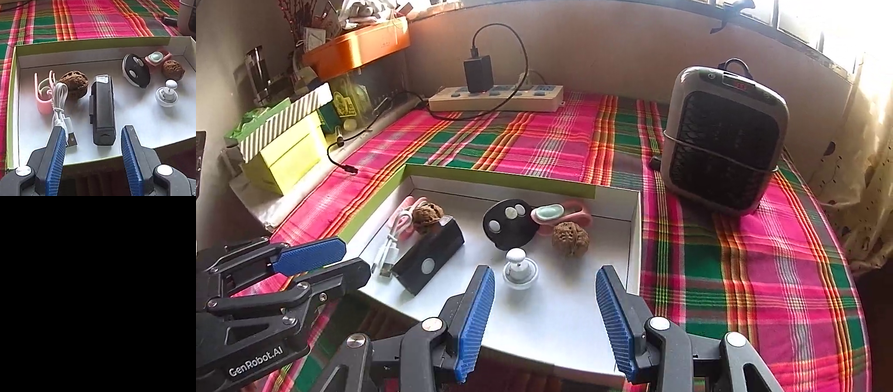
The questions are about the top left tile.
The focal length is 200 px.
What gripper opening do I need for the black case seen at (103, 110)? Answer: 23 millimeters
